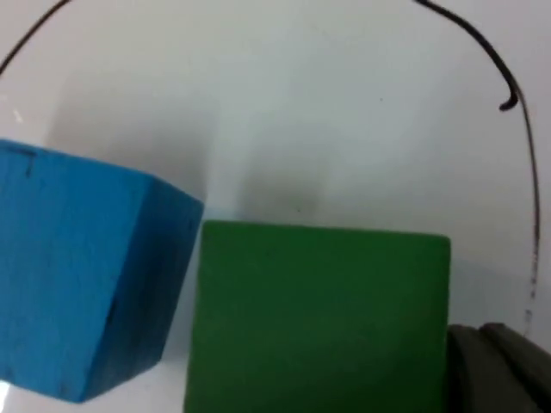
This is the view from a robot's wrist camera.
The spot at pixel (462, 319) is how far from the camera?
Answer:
roughly 15.1 cm
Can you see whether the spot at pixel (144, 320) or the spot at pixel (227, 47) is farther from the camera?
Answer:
the spot at pixel (227, 47)
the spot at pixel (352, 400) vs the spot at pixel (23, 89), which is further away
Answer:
the spot at pixel (23, 89)
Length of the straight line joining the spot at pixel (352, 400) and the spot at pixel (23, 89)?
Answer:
roughly 14.6 cm
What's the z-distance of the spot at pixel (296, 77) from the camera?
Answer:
roughly 16.6 cm
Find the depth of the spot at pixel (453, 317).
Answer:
roughly 15.1 cm
